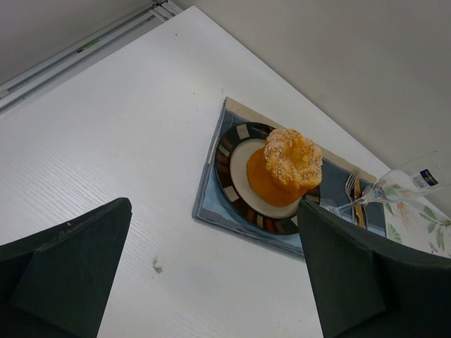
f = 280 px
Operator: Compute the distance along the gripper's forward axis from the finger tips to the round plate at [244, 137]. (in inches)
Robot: 11.6
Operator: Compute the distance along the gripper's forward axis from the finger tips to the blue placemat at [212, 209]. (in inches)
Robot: 5.6
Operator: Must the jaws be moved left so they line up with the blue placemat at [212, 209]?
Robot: yes
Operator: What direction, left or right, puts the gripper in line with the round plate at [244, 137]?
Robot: right
